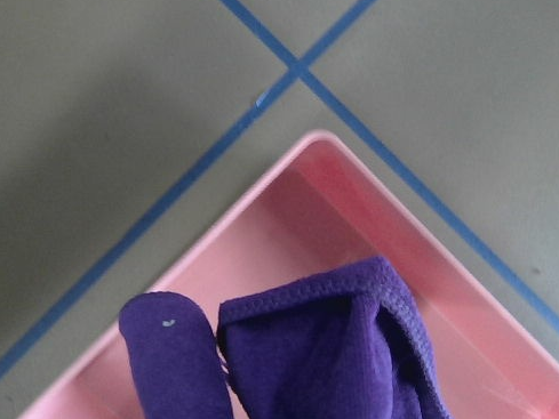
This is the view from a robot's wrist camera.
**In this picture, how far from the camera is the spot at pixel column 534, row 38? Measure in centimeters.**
43.7 centimeters

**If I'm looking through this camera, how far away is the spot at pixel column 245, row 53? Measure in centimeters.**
39.9 centimeters

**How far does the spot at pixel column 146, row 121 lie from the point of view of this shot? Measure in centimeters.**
38.8 centimeters

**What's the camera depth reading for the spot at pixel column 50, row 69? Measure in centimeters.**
37.8 centimeters

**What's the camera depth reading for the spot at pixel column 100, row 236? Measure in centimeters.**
38.3 centimeters

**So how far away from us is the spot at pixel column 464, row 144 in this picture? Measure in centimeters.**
42.6 centimeters

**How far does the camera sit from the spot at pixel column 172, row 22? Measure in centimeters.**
39.1 centimeters

